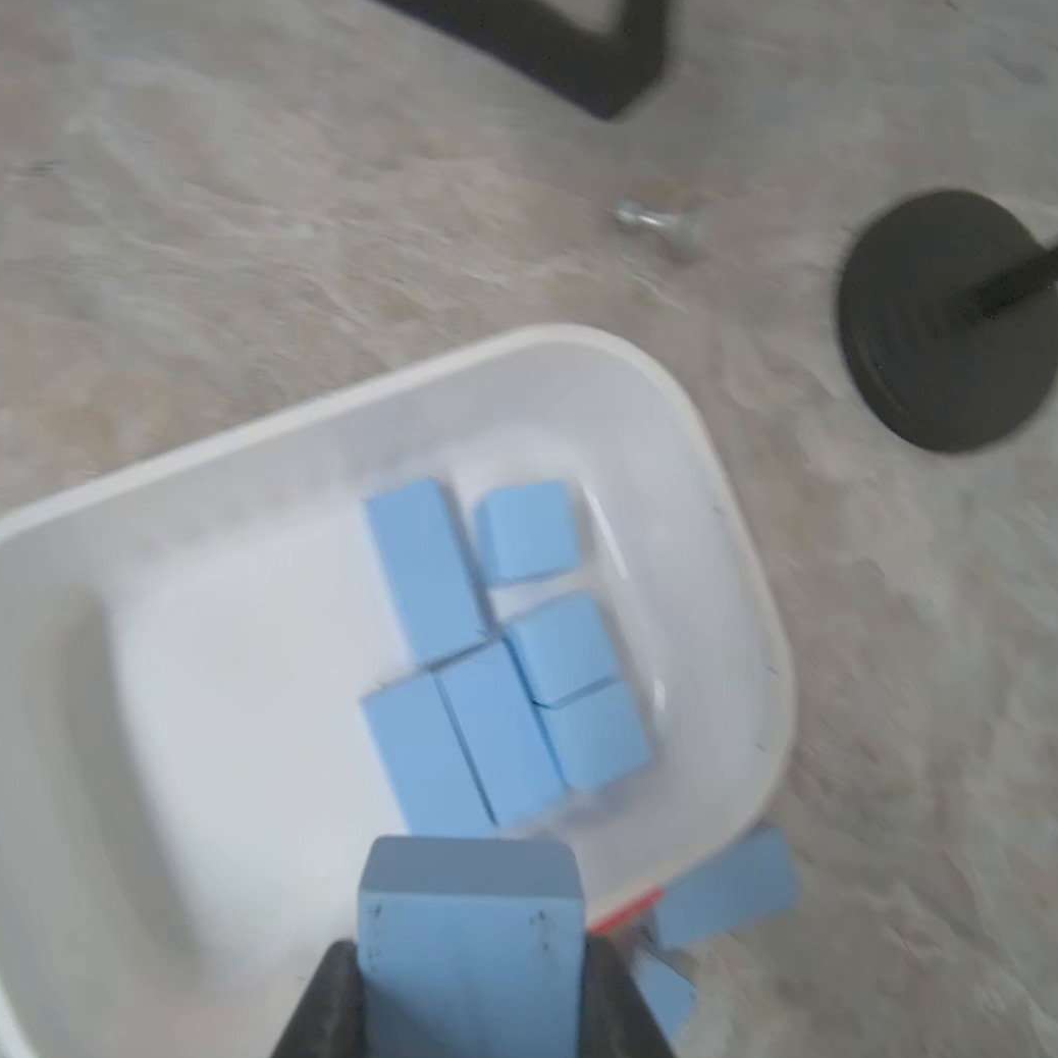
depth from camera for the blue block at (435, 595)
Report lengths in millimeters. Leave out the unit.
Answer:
248
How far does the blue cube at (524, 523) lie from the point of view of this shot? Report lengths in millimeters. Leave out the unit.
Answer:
249
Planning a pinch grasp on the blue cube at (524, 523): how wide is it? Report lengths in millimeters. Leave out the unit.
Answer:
36
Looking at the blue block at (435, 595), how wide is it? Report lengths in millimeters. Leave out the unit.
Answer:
29
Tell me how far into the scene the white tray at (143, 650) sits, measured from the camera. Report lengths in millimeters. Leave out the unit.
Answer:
252
